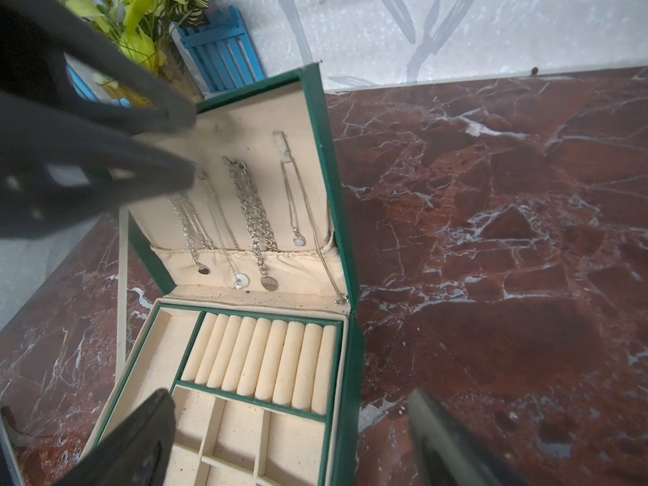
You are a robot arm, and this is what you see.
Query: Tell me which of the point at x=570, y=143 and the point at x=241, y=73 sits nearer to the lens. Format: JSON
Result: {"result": "point at x=570, y=143"}
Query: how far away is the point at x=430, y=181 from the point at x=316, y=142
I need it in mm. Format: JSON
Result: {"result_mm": 233}
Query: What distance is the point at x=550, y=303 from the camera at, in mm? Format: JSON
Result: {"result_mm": 253}
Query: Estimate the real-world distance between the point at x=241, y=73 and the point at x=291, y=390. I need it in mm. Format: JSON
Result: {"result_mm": 659}
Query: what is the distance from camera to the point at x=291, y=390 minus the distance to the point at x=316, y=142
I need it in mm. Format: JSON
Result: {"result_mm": 47}
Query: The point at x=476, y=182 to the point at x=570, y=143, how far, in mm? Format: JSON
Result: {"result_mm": 97}
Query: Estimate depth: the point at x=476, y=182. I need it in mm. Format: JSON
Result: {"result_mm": 337}
